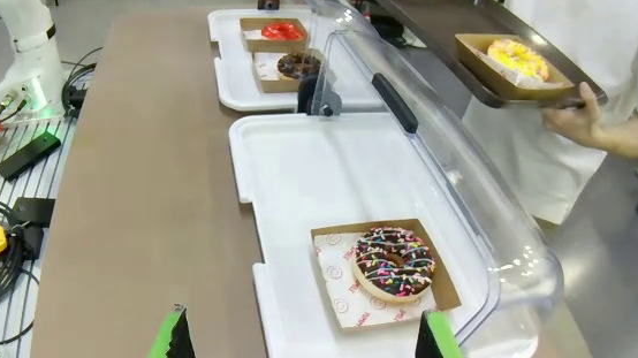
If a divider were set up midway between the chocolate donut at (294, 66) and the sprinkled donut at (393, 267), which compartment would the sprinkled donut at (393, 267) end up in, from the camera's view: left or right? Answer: right
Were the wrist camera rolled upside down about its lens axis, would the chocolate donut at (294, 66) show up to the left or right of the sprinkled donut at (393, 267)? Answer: right
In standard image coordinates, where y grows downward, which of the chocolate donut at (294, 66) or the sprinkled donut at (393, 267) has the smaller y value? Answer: the chocolate donut
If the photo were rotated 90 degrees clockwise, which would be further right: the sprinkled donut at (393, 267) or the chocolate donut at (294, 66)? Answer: the chocolate donut
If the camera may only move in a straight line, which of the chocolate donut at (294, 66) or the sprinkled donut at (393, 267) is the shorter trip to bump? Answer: the sprinkled donut
